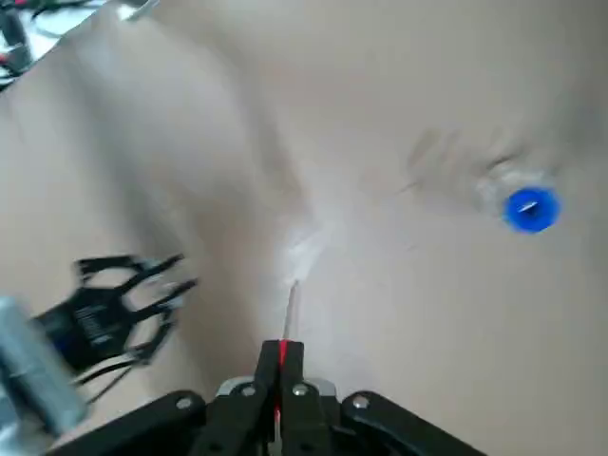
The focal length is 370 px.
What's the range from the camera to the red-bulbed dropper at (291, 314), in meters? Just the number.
0.518
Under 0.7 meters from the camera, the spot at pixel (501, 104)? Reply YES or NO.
YES.
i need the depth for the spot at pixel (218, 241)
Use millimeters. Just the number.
527
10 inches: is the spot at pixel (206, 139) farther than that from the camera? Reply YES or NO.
YES.
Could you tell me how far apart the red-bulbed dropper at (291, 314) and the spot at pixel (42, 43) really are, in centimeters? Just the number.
54.0
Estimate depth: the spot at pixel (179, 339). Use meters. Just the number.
0.610
